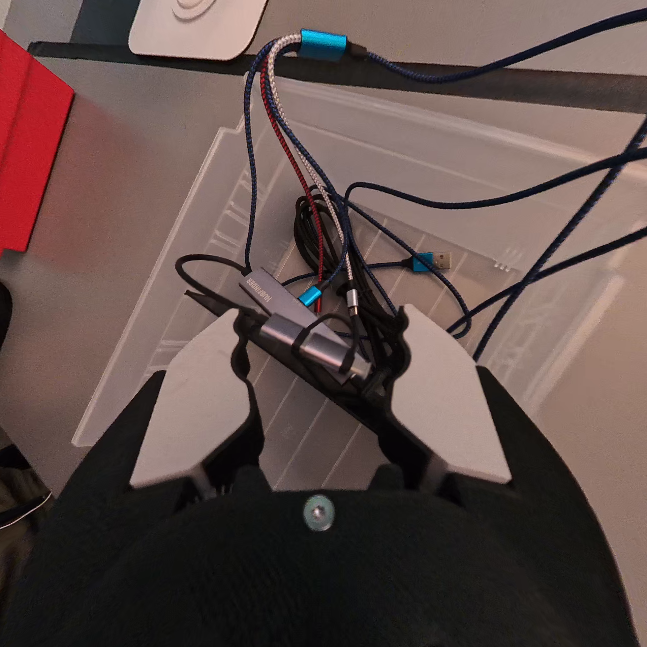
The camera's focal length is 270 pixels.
<question>What depth would a depth sensor at the camera report for point (147,229)? In inches, please. Round it.</question>
<answer>It's roughly 13 inches from the lens.</answer>
<question>Please determine how far apart point (238,421) and point (23,342) are. In inches, please. Round it.</question>
<answer>That's roughly 22 inches.</answer>
<question>Please report the distance between the lens and point (252,355). In inches, please. Round it.</question>
<answer>That's 10 inches.</answer>
